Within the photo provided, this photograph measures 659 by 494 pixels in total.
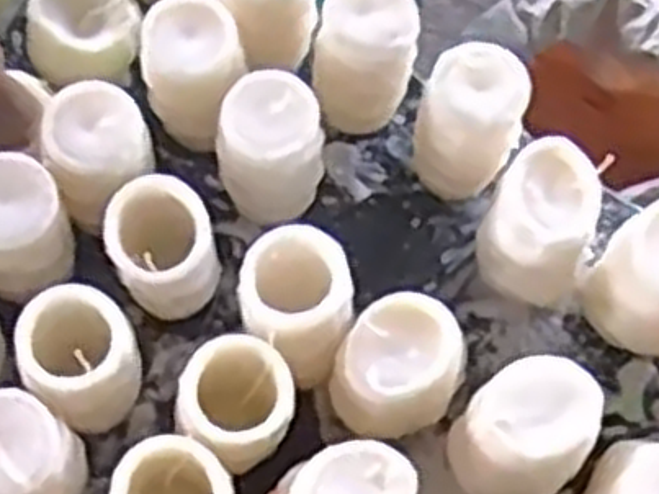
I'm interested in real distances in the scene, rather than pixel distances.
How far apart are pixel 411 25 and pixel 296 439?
0.838 ft

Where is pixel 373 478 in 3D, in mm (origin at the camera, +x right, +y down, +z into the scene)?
(23, 121, 605)

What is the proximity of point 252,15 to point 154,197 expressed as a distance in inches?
5.76

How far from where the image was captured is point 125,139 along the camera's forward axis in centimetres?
66.8

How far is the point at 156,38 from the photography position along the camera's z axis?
0.689m

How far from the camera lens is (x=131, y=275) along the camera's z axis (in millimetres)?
646

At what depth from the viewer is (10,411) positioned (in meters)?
0.600

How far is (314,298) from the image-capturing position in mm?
637

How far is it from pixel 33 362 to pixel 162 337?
0.120 m

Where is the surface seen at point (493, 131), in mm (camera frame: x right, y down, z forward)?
(97, -68, 697)

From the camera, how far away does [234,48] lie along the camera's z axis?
2.270 ft

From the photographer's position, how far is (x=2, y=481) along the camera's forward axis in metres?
0.592

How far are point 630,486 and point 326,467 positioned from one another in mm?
165

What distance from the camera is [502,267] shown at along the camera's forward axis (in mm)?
694

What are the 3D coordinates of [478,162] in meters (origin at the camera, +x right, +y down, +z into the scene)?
(0.091, -0.051, 0.715)

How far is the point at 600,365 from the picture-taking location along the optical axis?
0.740 metres
